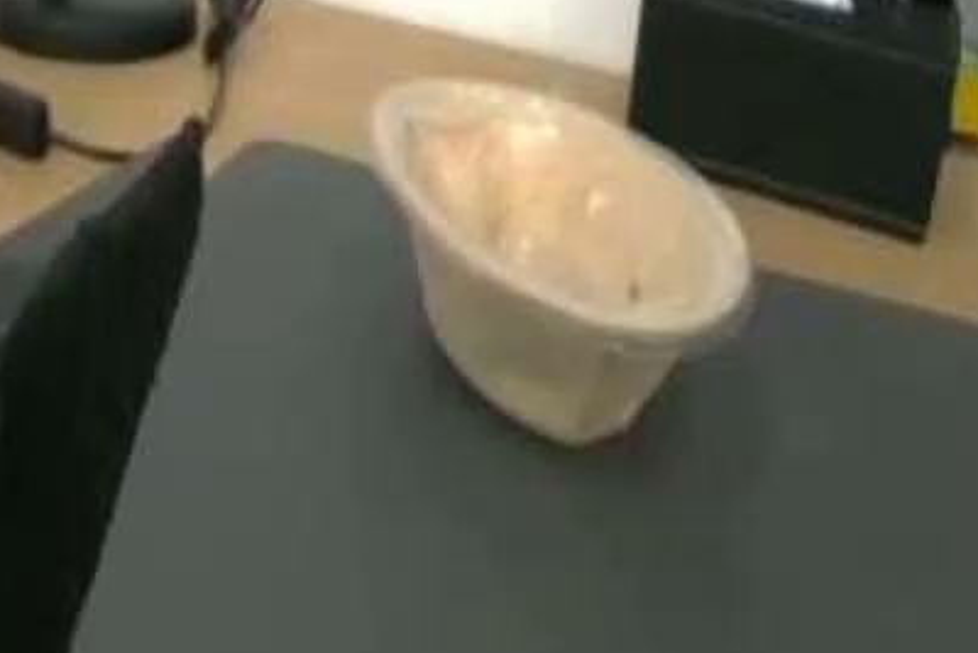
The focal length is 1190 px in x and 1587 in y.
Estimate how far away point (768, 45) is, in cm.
73.9
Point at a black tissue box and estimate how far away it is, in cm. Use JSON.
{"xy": [812, 106], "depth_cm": 73.9}
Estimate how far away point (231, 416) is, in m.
0.47
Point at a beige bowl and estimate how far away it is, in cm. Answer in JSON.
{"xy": [610, 240], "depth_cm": 56.0}
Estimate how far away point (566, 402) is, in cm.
46.9
